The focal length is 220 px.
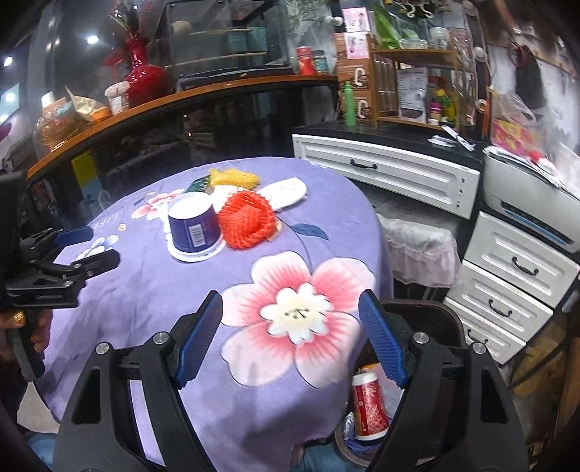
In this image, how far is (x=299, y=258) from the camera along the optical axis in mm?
255

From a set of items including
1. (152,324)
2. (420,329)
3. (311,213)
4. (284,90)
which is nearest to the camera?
(152,324)

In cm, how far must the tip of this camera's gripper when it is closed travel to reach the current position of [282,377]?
7.3

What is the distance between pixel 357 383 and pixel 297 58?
1310mm

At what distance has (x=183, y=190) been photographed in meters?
0.517

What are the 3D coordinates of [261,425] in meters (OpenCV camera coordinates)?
(-0.020, 0.133, 0.113)

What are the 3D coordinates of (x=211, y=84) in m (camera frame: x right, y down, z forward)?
(-0.312, -0.593, 0.696)

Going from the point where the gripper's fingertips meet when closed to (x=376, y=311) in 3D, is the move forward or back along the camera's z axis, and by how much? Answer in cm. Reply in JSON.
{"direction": "back", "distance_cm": 3.9}

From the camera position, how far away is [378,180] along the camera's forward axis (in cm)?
70.3

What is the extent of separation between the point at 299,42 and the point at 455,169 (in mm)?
1217

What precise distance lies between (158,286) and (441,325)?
1.569 ft

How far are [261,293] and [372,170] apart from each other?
0.643m

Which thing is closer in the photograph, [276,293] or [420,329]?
[276,293]

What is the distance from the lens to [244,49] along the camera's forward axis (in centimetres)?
102.6

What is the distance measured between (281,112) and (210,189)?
1.286 metres

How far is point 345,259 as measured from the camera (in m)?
0.244

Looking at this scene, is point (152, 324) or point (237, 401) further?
point (152, 324)

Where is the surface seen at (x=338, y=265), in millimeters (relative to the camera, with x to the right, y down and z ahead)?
(52, 34, 237)

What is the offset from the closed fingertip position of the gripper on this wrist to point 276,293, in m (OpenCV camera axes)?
(-0.015, 0.022, 0.087)

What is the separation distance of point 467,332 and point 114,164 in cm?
231.1

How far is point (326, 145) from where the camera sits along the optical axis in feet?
2.686

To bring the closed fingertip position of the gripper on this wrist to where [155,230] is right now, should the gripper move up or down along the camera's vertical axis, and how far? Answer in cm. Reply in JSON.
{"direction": "up", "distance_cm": 4.5}

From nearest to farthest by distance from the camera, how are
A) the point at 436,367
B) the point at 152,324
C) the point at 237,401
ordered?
the point at 436,367 < the point at 237,401 < the point at 152,324

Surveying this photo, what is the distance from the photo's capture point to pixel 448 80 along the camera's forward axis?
1.722 feet

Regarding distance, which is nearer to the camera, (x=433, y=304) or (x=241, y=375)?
(x=241, y=375)

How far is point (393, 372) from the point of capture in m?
0.062

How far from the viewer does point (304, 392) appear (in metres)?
0.132
